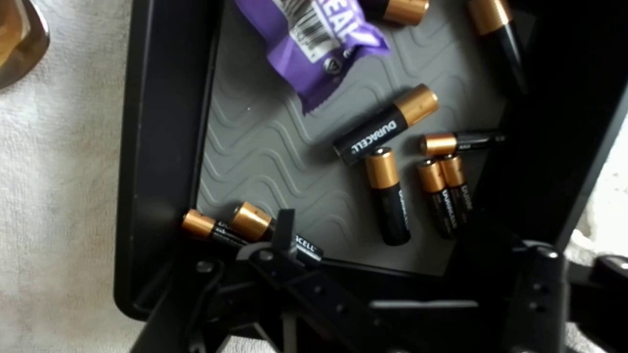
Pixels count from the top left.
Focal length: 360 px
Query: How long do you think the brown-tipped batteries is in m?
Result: 0.049 m
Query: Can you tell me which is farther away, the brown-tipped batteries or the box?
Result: the brown-tipped batteries
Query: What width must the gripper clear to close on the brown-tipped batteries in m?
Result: 0.012 m
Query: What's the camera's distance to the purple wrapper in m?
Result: 0.136 m
